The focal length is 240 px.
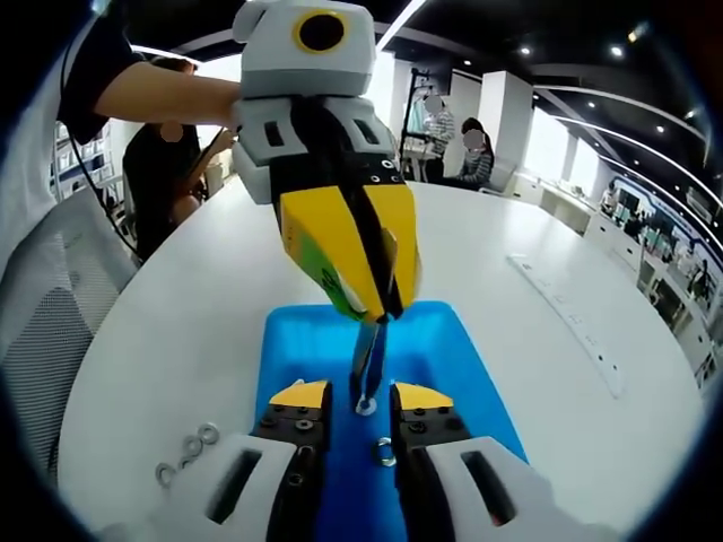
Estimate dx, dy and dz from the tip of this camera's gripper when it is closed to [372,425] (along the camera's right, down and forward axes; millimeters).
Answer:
(2, 34, 8)

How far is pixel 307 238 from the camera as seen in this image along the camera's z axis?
7.5 centimetres

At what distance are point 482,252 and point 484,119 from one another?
168.08 inches

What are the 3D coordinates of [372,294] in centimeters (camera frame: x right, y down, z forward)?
(0.3, 0.5, 7.1)

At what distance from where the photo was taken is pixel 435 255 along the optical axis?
1.073 feet

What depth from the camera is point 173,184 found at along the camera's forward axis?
2.131 ft

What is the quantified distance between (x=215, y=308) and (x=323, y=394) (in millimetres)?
170

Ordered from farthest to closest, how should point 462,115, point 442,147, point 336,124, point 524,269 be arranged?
point 462,115 → point 442,147 → point 524,269 → point 336,124

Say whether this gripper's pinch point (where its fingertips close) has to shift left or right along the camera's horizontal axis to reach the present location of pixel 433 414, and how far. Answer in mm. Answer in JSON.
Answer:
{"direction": "right", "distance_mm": 22}

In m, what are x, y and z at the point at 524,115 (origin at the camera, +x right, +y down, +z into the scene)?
(2.781, -2.769, 2.670)

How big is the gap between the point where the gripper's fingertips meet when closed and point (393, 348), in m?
0.053

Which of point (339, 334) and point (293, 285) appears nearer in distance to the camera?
point (339, 334)

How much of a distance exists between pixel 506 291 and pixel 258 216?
41.3 cm

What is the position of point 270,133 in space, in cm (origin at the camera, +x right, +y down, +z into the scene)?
(-4.1, -6.5, 8.8)

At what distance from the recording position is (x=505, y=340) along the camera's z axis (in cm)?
20.4

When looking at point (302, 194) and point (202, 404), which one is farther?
point (202, 404)

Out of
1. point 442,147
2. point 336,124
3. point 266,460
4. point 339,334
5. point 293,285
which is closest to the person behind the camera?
point 266,460

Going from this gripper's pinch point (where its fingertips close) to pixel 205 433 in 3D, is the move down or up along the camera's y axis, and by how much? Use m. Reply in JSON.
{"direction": "down", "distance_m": 0.042}

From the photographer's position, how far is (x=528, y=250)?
15.62 inches

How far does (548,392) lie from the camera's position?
150mm

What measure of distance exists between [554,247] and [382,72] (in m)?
4.122

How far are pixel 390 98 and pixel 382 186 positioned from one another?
4229mm

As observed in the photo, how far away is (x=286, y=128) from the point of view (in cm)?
9.2

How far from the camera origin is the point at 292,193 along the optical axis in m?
0.076

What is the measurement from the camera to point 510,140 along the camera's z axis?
116.47 inches

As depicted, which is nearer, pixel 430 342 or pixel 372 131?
pixel 372 131

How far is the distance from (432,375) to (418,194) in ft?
1.726
